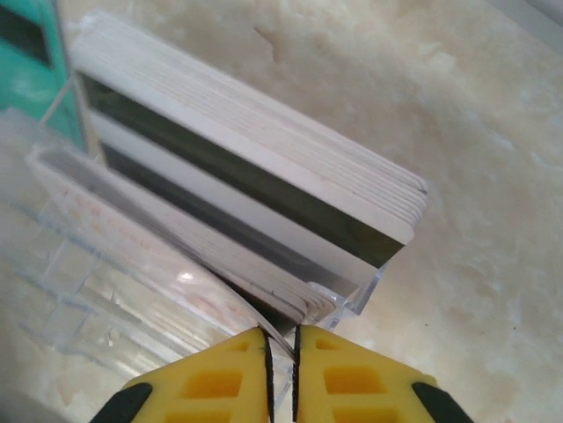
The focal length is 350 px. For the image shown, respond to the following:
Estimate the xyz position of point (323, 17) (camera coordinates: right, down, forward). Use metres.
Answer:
(0.026, -0.122, 0.212)

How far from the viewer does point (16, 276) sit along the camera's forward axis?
0.592 ft

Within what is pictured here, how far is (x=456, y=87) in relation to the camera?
0.667 feet

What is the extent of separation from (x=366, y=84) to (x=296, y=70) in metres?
0.042

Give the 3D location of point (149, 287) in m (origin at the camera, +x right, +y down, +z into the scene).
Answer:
(-0.068, 0.037, 0.178)

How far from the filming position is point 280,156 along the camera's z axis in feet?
0.232

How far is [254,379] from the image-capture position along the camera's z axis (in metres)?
0.065

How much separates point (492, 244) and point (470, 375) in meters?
0.069

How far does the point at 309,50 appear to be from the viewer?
20.7cm

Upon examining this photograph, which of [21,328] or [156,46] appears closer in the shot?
[156,46]

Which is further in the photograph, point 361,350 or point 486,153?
point 486,153

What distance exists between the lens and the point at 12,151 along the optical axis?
19.1 cm

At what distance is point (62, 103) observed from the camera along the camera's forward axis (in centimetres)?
19.6

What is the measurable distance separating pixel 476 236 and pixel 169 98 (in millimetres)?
176

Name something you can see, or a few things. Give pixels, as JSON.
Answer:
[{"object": "clear tray", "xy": [371, 288]}]

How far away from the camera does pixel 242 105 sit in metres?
0.073

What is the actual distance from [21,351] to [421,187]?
0.672ft

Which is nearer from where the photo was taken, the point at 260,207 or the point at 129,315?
the point at 260,207
